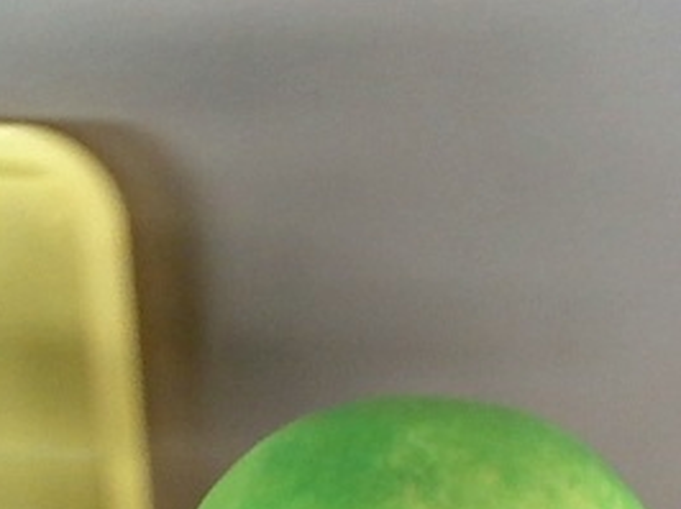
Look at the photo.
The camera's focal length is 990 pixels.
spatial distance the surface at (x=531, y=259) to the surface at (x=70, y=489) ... 22 centimeters
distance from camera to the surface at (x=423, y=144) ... 36 centimeters
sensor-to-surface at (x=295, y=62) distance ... 36 centimeters
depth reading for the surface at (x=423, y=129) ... 36 centimeters
